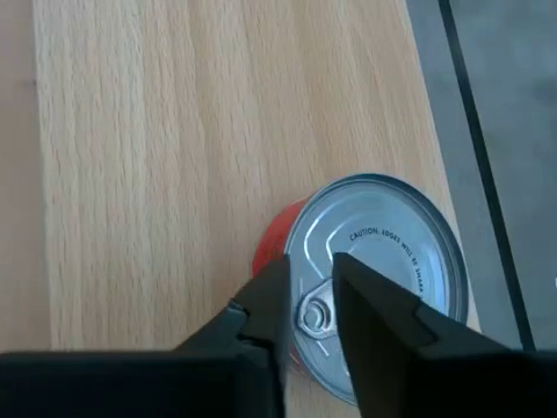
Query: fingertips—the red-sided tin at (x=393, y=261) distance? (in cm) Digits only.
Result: 4.8
